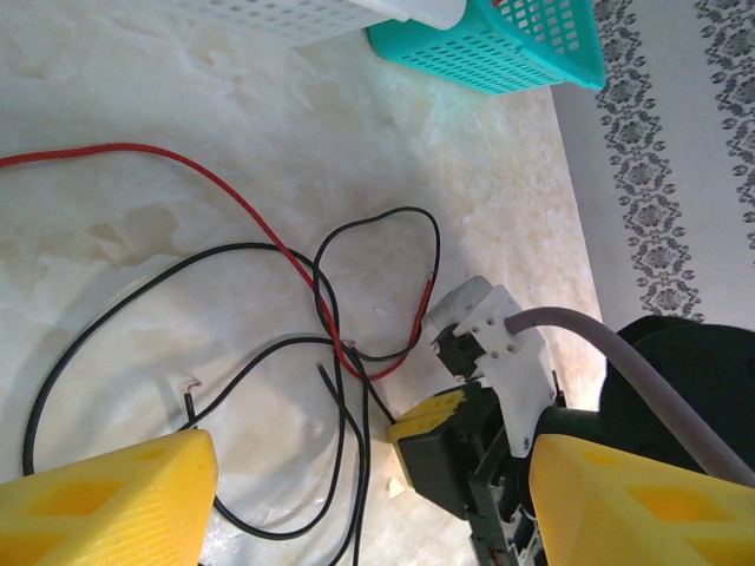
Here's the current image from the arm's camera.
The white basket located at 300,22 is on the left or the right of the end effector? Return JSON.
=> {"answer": "left"}
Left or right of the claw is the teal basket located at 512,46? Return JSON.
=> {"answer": "right"}
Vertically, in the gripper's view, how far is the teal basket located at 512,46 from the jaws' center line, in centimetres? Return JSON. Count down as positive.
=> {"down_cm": -8.1}
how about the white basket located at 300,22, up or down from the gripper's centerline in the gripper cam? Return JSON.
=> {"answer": "up"}
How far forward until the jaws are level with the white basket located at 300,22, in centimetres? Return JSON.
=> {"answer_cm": 21.9}
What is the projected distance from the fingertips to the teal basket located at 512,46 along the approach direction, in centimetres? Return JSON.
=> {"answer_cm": 27.7}
